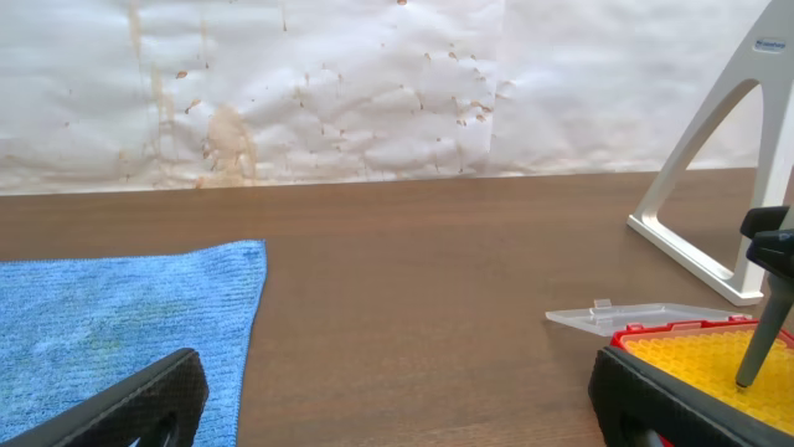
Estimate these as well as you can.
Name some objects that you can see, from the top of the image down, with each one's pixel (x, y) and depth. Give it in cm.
1. white plastic stand: [766, 56]; 34.8 cm
2. blue cloth: [71, 329]; 33.3 cm
3. red and yellow box: [704, 355]; 25.0 cm

